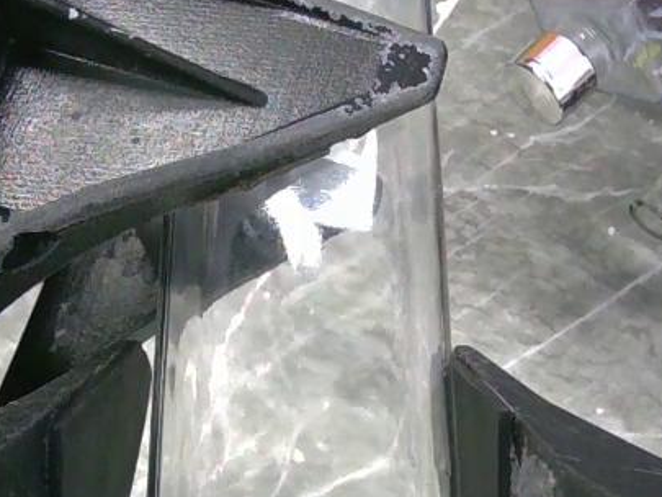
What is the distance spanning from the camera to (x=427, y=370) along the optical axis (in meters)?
0.135

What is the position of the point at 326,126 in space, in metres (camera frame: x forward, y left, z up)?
(0.121, 0.001, 0.021)

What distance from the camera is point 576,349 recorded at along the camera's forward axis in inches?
16.49

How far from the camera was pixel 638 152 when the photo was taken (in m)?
0.443

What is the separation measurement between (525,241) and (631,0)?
0.590 ft

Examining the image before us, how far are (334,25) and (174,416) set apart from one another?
78 mm

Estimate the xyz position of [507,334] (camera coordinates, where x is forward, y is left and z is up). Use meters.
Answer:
(0.423, -0.105, -0.051)

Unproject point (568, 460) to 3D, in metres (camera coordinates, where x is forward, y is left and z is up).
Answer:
(0.082, -0.028, -0.025)

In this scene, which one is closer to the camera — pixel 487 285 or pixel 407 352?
pixel 407 352

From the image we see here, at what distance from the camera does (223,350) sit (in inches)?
5.22

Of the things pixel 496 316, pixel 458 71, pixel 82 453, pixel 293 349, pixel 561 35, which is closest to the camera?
pixel 82 453

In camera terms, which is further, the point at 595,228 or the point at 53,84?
the point at 595,228

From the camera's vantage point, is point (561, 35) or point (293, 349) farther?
point (561, 35)

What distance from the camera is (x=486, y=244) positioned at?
43.5 centimetres

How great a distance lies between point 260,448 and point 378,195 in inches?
2.07

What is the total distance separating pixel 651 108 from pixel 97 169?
16.44 inches

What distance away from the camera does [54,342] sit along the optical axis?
17.6cm

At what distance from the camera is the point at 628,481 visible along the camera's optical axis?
7.4 centimetres

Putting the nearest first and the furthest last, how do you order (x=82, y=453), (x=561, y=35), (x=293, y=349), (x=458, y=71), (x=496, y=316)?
(x=82, y=453), (x=293, y=349), (x=561, y=35), (x=496, y=316), (x=458, y=71)

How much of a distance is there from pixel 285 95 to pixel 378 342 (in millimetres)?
48

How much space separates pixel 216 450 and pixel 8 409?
1.51 inches

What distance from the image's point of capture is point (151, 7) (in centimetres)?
12.6

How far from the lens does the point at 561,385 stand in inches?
16.32
